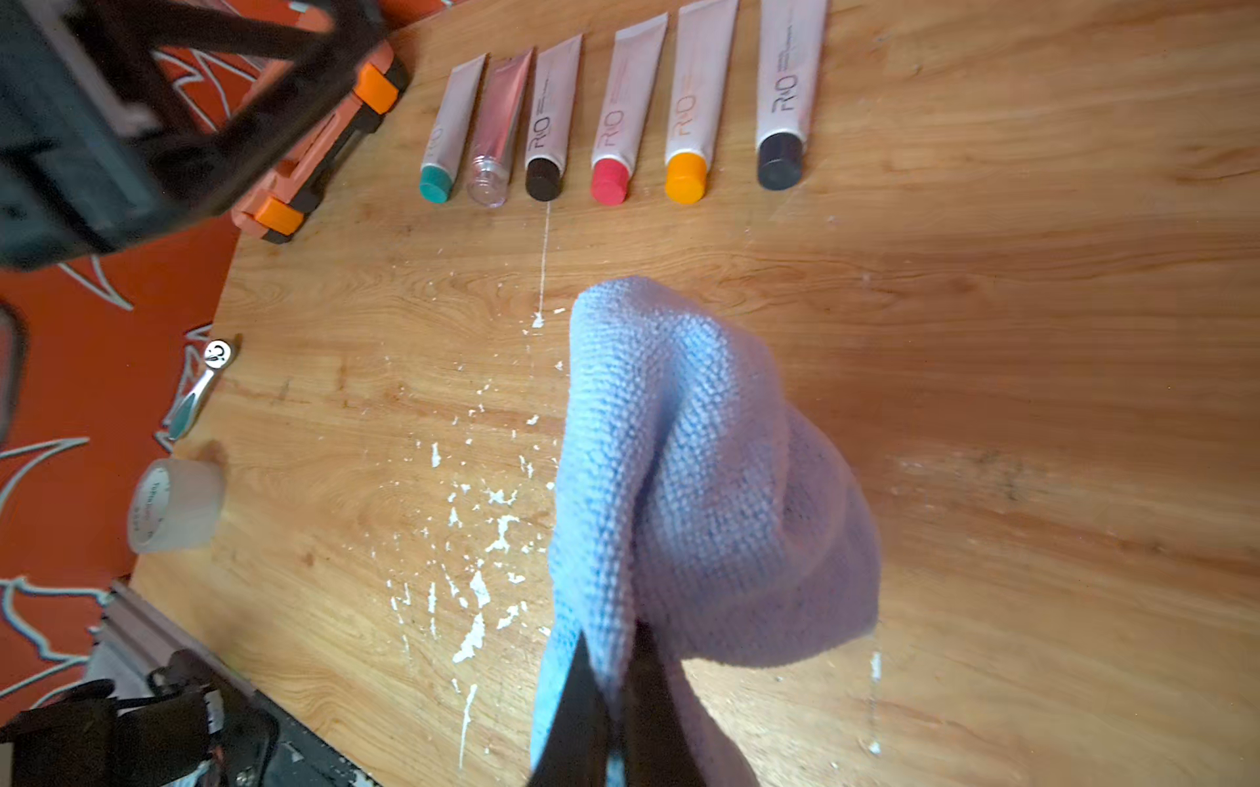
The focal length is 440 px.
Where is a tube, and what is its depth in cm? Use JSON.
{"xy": [702, 72], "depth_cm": 32.8}
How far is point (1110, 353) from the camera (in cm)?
20.7
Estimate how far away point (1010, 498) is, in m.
0.211
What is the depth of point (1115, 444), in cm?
20.0
